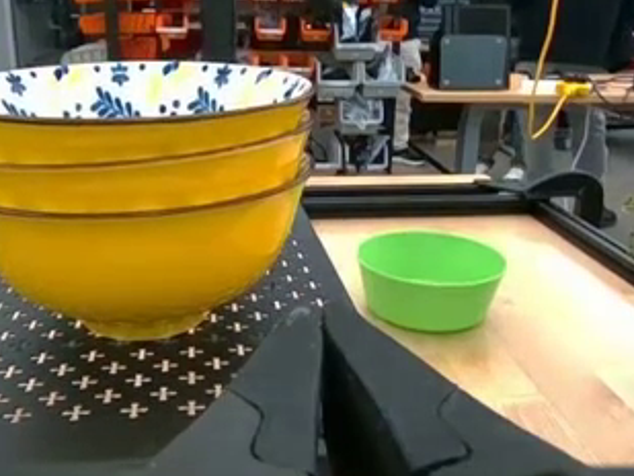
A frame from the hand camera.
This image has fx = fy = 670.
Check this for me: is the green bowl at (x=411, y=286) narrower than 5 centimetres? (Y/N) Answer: N
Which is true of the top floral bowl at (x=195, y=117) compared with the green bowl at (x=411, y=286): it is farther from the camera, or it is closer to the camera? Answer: closer
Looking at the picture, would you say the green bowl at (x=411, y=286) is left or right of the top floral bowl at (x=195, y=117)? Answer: right
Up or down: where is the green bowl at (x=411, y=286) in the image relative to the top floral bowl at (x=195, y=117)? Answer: down
